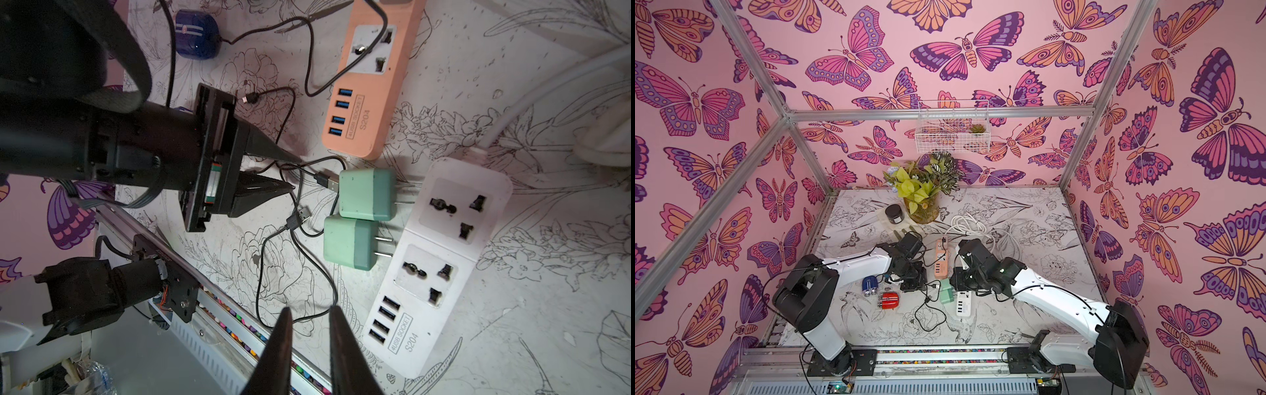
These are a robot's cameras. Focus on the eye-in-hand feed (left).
Work out whether the USB plug at column 326, row 181 or the white power strip at column 437, row 253 is the more distant one.
The USB plug

Can u tell how long the white power strip at column 437, row 253 is
About 0.171 m

Say which is more distant from the camera: the blue shaver at column 196, row 33 or the orange power strip at column 368, row 102.
The blue shaver

